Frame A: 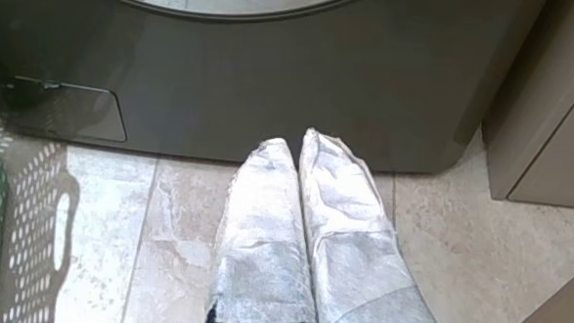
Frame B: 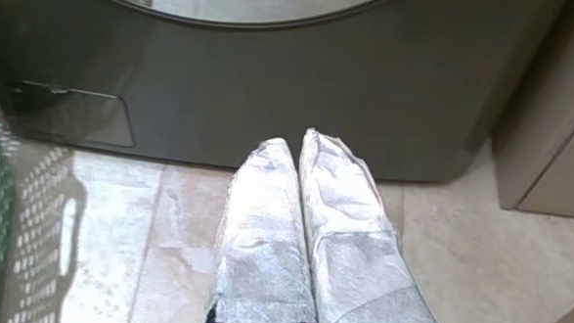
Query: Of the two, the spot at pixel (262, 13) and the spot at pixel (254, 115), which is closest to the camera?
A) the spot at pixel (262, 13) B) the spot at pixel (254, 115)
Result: A
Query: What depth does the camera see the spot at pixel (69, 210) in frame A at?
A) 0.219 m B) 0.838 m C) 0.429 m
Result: B
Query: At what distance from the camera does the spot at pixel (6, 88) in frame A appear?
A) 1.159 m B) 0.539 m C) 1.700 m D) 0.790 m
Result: D
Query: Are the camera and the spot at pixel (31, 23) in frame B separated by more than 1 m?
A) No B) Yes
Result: A
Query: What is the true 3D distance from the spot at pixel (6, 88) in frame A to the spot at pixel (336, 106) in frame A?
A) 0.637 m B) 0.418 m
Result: B
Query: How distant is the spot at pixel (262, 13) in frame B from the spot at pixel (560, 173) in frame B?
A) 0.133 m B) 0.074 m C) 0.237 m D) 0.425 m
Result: D
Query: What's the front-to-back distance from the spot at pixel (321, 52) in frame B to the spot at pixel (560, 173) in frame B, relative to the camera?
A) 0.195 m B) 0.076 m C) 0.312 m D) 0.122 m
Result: D
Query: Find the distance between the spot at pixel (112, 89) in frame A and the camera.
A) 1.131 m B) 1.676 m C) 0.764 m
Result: C
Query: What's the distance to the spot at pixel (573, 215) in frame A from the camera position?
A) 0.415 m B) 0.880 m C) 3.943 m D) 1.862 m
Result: B
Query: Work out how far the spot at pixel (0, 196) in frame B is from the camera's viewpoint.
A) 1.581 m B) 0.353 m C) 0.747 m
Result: C
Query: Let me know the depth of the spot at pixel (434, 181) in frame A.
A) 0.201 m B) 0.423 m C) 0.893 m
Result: C
